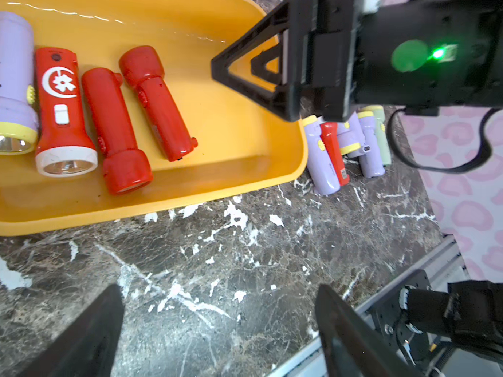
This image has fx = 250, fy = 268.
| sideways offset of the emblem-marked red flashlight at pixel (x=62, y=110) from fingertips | 0.140 meters left |
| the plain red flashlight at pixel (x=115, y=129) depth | 0.239 meters |
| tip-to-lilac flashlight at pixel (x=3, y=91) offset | 0.176 meters left / 0.043 meters up / 0.139 meters forward |
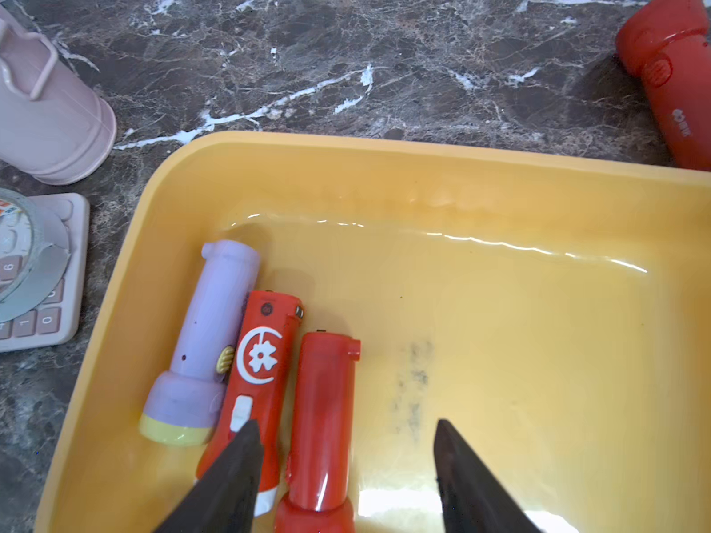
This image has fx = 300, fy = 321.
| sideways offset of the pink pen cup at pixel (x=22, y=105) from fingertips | 0.232 meters left |
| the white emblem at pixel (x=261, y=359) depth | 0.182 meters |
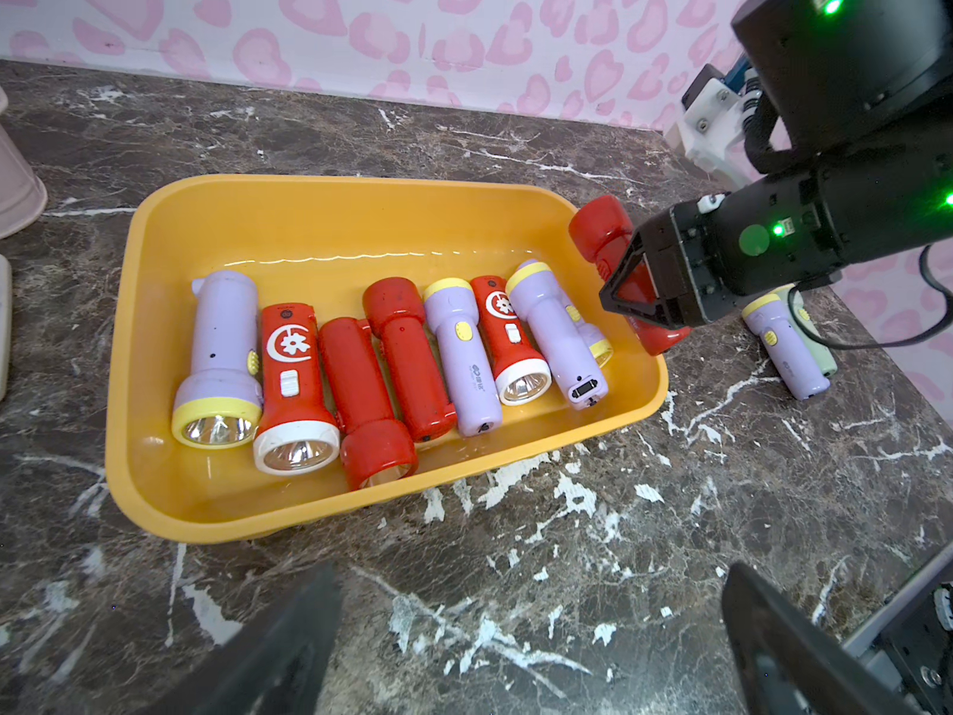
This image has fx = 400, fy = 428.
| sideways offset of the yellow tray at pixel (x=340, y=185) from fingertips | 0.152 meters left |
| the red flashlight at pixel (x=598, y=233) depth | 0.310 meters |
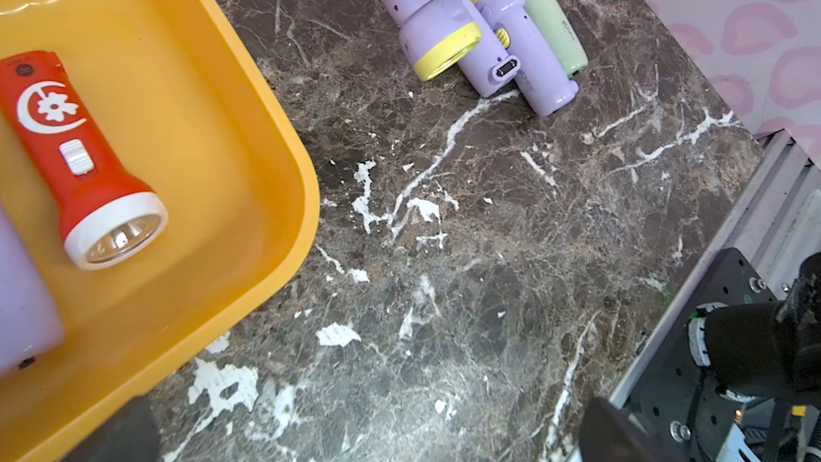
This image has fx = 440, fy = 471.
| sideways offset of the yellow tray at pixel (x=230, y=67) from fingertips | 0.075 meters left |
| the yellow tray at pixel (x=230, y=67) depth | 0.238 meters |
